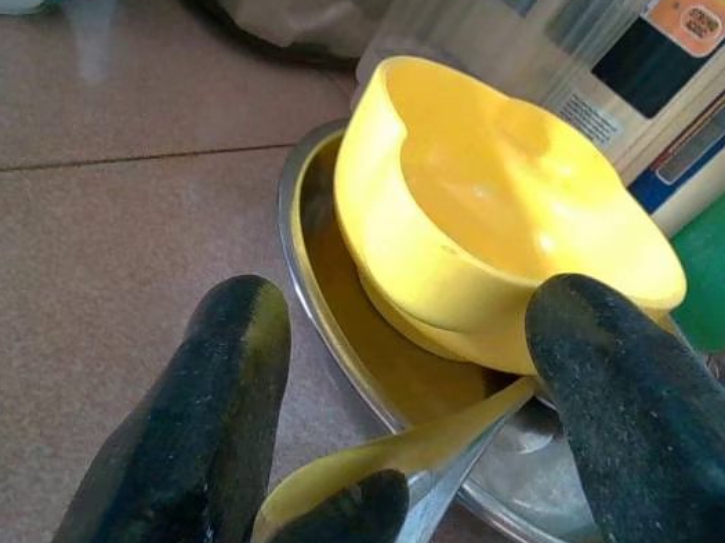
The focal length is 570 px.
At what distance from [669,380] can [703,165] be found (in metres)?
0.24

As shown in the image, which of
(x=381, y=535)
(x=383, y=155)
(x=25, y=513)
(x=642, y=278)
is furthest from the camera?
(x=642, y=278)

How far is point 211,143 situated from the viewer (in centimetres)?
19.5

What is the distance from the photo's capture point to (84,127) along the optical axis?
16.9 centimetres

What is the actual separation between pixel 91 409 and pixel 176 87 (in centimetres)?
13.3

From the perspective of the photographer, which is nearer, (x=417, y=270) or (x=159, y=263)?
(x=417, y=270)

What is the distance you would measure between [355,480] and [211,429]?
21mm

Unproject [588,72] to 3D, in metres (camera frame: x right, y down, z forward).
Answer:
(0.115, -0.101, 0.277)

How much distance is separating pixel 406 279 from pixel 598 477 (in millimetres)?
53

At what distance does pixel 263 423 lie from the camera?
77 millimetres

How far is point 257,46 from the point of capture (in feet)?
0.82

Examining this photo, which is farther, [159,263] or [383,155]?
[159,263]

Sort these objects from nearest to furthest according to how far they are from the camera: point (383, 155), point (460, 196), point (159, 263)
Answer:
point (383, 155) → point (159, 263) → point (460, 196)

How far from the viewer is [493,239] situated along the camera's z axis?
0.21 meters

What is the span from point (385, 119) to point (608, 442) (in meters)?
0.09

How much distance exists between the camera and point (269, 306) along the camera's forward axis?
0.09 m

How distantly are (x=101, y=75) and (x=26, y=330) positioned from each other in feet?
0.35

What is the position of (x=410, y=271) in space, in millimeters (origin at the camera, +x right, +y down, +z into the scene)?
(10, 0, 114)

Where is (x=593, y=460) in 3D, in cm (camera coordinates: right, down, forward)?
(3.2, 2.7, 7.7)

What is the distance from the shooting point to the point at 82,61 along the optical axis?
190mm

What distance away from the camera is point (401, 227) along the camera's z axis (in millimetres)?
113

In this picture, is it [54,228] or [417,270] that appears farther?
[54,228]

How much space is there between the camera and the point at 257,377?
75 millimetres
